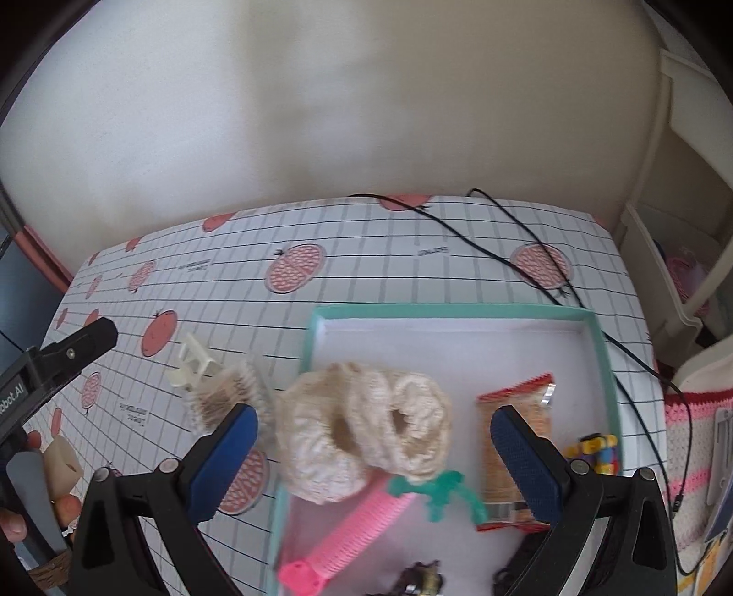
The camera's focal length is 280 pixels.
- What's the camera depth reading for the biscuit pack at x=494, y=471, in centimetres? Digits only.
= 14.1
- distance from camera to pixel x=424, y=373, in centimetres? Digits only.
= 20.2
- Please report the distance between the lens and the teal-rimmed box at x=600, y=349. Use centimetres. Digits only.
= 16.2
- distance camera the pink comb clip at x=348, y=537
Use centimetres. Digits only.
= 13.1
